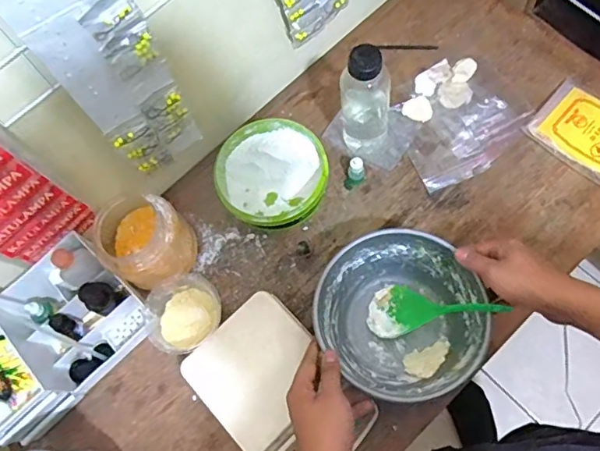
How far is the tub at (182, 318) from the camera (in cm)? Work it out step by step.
Endpoints: (182, 275), (182, 354)
True span ≈ 10.6 cm
Span in the image = 354 − 275 = 79 px
Focal length ≈ 510 px
Depth = focal length × true span ÷ span in the image = 510 × 10.6 ÷ 79 = 68.4 cm
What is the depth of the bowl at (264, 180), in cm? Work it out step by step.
Endpoints: (213, 173), (329, 173)
True span ≈ 16.6 cm
Span in the image = 329 − 213 = 116 px
Depth = focal length × true span ÷ span in the image = 510 × 16.6 ÷ 116 = 73.0 cm
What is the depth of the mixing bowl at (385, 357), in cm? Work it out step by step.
Endpoints: (312, 314), (492, 316)
True span ≈ 22.3 cm
Span in the image = √((492 − 312)² + (316 − 314)²) = 180 px
Depth = focal length × true span ÷ span in the image = 510 × 22.3 ÷ 180 = 63.2 cm
